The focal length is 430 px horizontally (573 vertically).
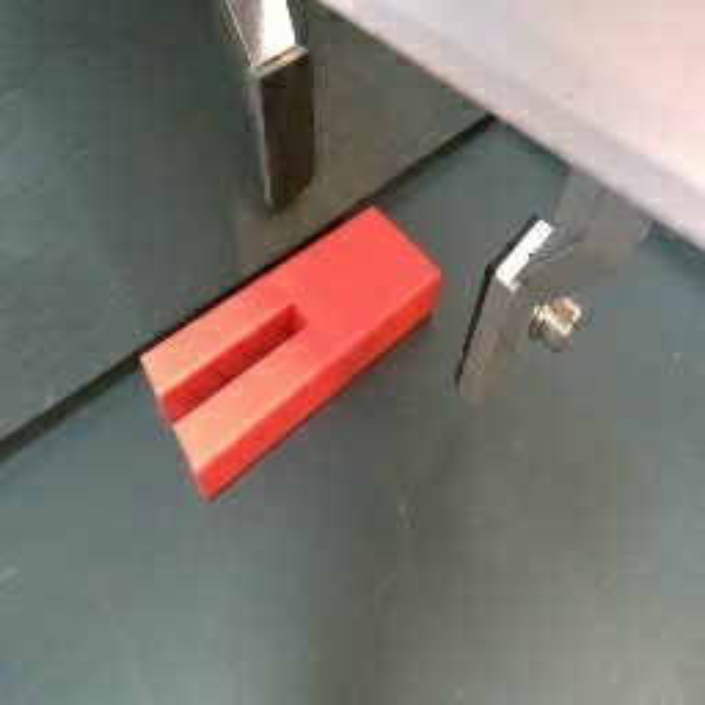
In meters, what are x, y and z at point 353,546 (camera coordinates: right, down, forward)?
(0.003, 0.042, 0.127)

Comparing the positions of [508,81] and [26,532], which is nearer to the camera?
[508,81]

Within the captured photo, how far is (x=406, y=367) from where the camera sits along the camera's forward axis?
160 millimetres

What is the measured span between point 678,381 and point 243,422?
159mm

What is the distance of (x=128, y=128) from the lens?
145 millimetres

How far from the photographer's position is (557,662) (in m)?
0.114

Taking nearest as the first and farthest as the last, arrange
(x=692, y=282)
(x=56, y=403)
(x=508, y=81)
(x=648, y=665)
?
(x=508, y=81) < (x=648, y=665) < (x=56, y=403) < (x=692, y=282)

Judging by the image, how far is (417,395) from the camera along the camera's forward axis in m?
0.154

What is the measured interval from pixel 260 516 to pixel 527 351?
10.9cm

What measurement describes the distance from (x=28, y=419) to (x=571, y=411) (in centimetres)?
18.1

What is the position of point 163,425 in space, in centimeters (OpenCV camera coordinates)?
(-6.1, 1.8, 14.5)

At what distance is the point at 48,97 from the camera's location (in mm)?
133

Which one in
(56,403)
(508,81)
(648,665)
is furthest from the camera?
(56,403)

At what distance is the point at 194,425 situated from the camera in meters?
0.128

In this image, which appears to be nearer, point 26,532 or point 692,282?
point 26,532

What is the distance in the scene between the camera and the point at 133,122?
0.145 m

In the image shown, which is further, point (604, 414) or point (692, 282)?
point (692, 282)

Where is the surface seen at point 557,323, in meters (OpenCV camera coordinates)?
(0.054, -0.006, 0.109)

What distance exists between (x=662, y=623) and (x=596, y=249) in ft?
0.284

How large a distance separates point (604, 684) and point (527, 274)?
83 millimetres

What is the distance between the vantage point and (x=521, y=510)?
134 millimetres

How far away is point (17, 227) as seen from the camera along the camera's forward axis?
0.131 m

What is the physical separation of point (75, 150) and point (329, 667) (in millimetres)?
140
